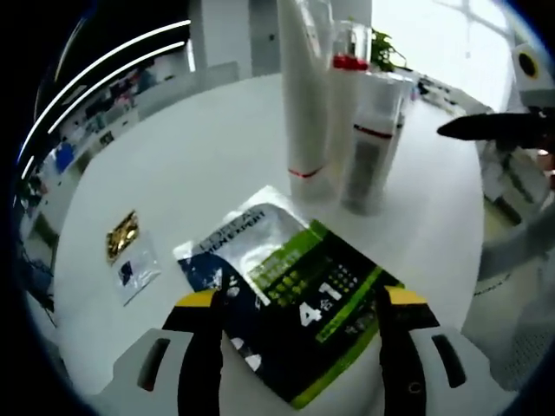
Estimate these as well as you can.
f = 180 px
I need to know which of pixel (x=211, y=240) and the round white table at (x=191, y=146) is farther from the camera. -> The round white table at (x=191, y=146)
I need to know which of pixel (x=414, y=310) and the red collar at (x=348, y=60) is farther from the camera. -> The red collar at (x=348, y=60)
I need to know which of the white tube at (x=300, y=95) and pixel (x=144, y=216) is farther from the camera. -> Pixel (x=144, y=216)
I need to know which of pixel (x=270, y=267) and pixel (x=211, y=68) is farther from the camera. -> Pixel (x=211, y=68)
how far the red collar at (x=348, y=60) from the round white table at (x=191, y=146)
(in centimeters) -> 28.4 cm
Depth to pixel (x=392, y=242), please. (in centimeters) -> 14.4 cm
